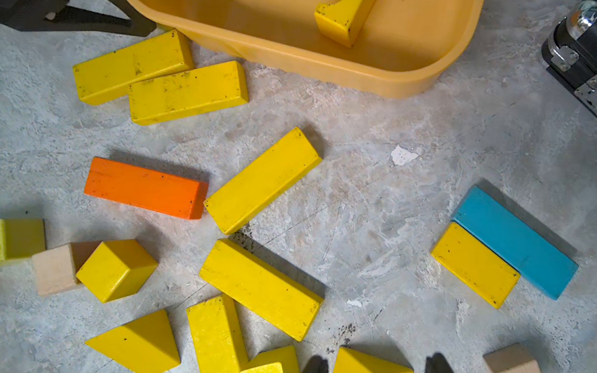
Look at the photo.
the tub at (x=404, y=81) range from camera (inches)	7.5
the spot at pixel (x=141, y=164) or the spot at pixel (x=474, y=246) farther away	spot at pixel (x=141, y=164)
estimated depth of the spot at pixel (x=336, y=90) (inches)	10.4
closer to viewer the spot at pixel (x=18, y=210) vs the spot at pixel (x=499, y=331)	spot at pixel (x=499, y=331)
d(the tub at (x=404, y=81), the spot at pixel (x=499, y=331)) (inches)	7.2
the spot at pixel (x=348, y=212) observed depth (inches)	10.0
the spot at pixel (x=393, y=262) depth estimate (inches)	9.6
